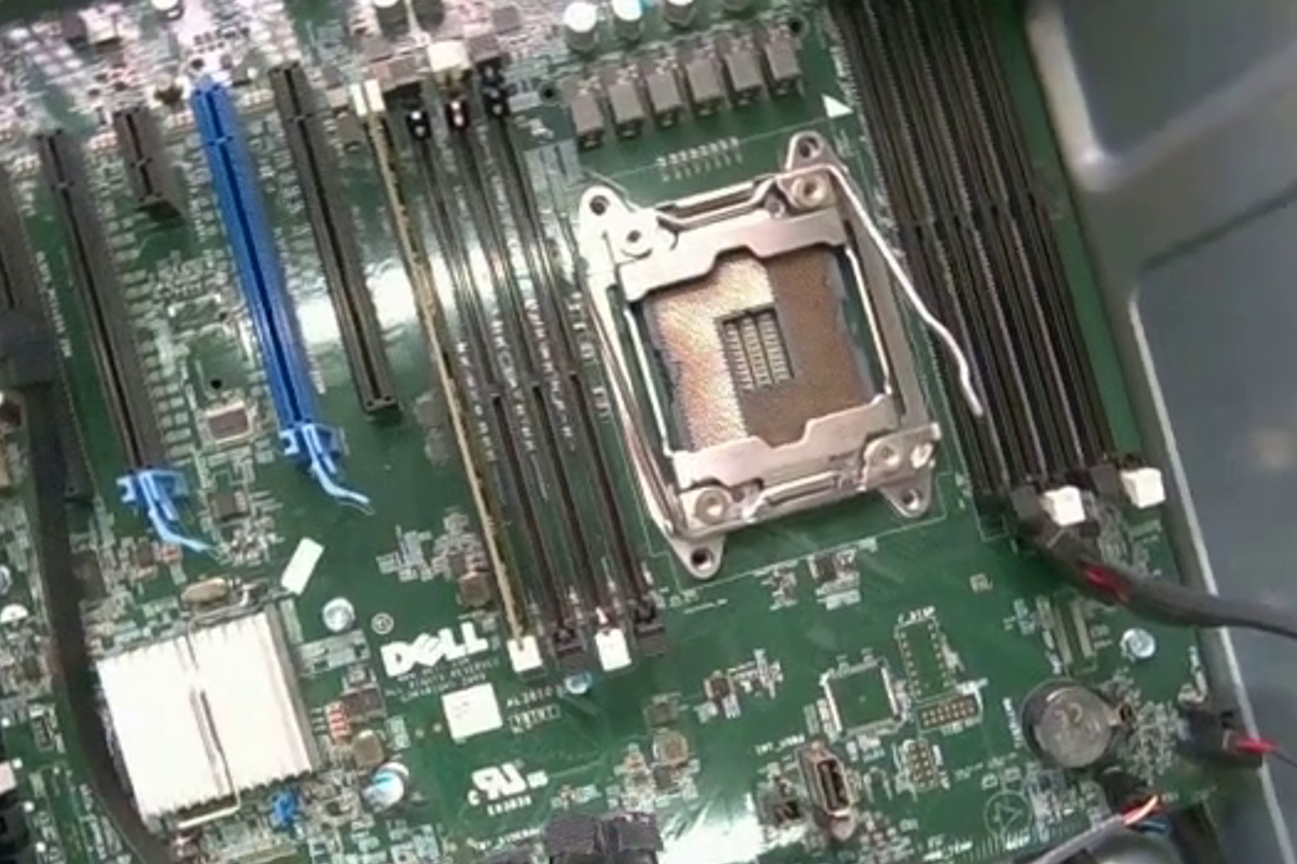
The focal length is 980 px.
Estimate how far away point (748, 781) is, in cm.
24.8
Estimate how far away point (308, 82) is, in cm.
25.0
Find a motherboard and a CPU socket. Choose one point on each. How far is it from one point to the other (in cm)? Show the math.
Motherboard: pixel (575, 360), depth ~ 24.6 cm
CPU socket: pixel (766, 397), depth ~ 24.7 cm
Difference in the image plane ~ 4.9 cm
Depth difference = 24.7 - 24.6 = 0.1 cm
Straight-line distance = sqrt(difference in the image plane**2 + depth difference**2) = sqrt(4.9**2 + 0.1**2) = 4.9 cm
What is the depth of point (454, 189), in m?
0.25
